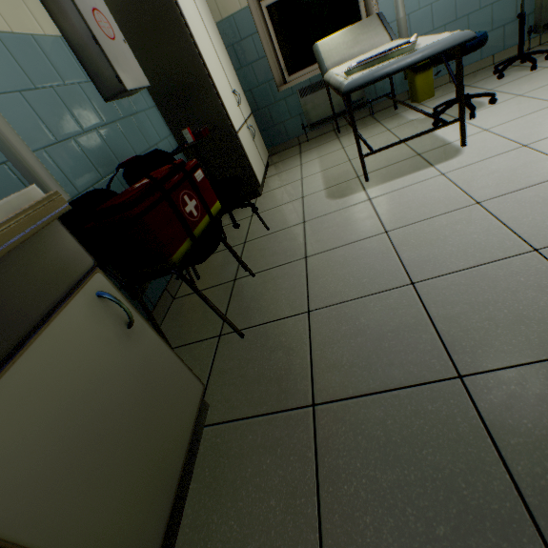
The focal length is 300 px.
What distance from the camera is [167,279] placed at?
220 cm

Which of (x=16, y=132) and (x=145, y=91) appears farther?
(x=145, y=91)

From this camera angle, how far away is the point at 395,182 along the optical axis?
223cm

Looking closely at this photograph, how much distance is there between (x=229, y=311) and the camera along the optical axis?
1.79 meters

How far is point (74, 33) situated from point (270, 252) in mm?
1790

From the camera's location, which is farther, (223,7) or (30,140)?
(223,7)

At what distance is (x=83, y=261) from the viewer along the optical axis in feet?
2.85

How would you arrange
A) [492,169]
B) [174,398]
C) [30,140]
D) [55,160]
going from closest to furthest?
[174,398] < [30,140] < [55,160] < [492,169]

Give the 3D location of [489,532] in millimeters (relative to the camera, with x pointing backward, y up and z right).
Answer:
(-671, -590, 494)

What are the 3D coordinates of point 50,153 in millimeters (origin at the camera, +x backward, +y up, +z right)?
(-1602, 610, -1132)

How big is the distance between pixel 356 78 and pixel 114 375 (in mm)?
2140

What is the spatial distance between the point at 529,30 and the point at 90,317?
518cm

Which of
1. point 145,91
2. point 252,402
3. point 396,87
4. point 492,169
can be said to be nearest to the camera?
point 252,402

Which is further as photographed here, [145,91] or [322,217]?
[145,91]

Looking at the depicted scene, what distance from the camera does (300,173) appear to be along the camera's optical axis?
3.27 m

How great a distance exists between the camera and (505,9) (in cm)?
338

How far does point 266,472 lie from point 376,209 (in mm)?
1668

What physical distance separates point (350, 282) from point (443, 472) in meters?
0.90

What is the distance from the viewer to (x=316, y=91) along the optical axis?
3.87 metres

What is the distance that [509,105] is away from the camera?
2.51 metres

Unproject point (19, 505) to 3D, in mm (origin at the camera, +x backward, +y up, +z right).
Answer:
(-587, -436, -477)

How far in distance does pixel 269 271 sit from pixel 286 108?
3.07m

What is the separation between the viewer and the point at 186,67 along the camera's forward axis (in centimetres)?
258
